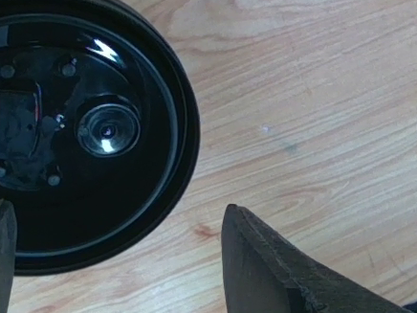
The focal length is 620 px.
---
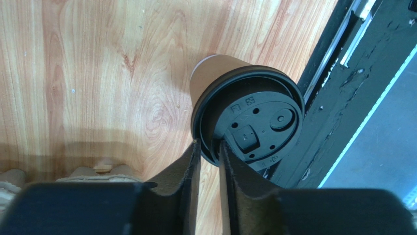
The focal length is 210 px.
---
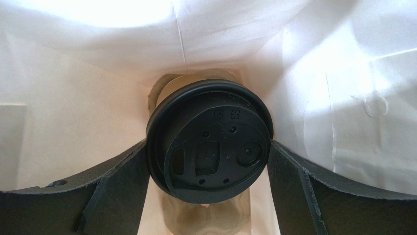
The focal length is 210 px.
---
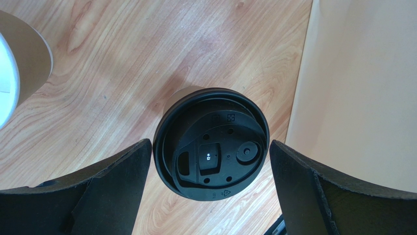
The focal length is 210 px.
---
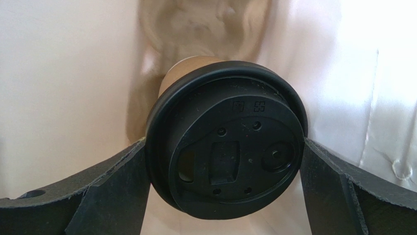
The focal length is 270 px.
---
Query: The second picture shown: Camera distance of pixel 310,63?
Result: Approx. 26.7 centimetres.
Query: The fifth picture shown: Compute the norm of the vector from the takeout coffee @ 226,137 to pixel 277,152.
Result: Approx. 2.9 centimetres.
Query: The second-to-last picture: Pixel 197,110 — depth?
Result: Approx. 12.3 centimetres.
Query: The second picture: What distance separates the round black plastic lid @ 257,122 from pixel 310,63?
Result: Approx. 17.3 centimetres.
